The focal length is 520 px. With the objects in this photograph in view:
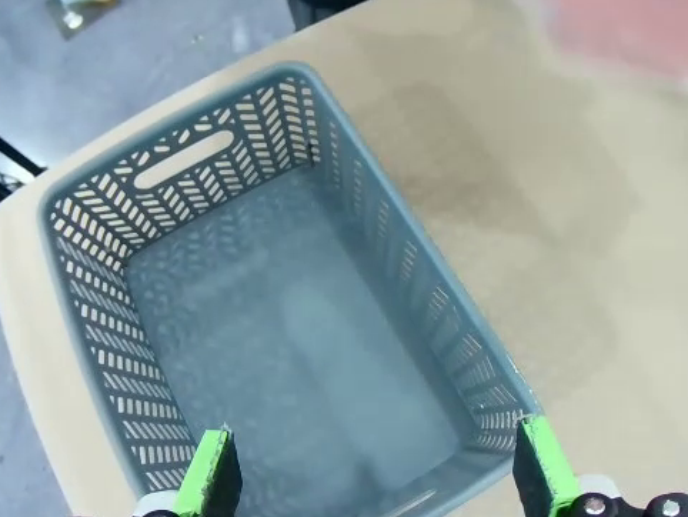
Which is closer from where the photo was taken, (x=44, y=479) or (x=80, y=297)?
(x=80, y=297)

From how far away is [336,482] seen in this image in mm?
367

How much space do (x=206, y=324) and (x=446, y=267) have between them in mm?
215

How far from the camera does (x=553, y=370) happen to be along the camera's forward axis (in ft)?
1.252

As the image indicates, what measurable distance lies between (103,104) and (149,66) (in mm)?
205

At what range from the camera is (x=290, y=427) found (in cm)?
38.3

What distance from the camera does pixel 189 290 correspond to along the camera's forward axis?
1.383ft

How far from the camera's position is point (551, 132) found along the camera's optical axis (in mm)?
452

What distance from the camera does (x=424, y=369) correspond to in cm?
39.1

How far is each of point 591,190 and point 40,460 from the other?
1.454 meters

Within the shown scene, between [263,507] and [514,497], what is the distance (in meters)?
0.191

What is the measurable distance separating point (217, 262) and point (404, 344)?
0.553 ft

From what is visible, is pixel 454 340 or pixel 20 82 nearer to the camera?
pixel 454 340

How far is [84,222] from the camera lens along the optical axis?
1.192 feet

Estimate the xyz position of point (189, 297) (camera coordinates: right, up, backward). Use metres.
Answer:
(-0.129, -0.033, -0.420)

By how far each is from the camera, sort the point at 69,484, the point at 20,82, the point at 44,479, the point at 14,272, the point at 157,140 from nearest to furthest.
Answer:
the point at 157,140, the point at 69,484, the point at 14,272, the point at 44,479, the point at 20,82

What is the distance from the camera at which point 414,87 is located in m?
0.476

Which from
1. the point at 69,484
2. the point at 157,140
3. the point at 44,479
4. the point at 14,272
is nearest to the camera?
the point at 157,140

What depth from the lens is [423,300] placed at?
1.151 ft

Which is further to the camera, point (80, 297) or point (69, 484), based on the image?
point (69, 484)

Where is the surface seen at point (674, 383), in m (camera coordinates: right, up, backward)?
(0.278, -0.109, -0.368)

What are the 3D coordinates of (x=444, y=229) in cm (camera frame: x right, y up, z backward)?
(8.4, 2.4, -42.7)

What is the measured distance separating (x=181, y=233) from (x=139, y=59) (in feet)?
4.836
